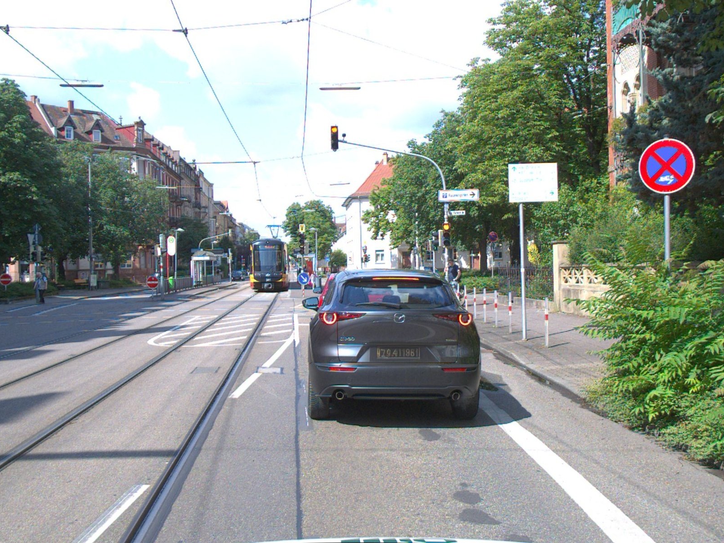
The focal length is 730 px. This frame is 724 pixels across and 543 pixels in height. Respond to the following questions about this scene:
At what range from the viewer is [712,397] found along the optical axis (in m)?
6.61

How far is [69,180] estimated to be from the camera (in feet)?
173

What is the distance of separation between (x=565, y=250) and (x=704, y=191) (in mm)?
8950

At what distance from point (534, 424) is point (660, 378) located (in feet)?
4.33

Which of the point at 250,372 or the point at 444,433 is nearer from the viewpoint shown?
the point at 444,433

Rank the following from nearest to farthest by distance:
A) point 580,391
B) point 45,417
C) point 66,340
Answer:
1. point 45,417
2. point 580,391
3. point 66,340

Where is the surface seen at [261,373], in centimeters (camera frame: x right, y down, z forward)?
(-149, 145, 1087)

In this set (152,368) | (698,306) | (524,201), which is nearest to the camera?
(698,306)

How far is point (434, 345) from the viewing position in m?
7.12

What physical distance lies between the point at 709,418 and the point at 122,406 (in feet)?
19.8

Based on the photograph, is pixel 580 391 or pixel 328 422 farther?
pixel 580 391

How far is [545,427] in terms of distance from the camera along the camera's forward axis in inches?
297

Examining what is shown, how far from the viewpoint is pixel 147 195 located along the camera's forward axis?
68.8m

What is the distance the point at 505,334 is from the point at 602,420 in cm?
877

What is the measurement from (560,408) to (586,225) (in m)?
14.2

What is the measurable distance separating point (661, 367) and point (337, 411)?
3.17 meters

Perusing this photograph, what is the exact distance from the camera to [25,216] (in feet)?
150

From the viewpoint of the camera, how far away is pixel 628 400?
7.96 metres

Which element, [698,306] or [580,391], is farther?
[580,391]

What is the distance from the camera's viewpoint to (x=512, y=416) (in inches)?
309

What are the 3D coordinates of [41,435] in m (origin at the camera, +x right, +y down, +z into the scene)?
(-3.04, 1.48, 6.93)

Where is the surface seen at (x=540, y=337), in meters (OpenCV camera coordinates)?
(3.74, 1.32, 15.35)

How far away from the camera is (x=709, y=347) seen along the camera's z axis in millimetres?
6486
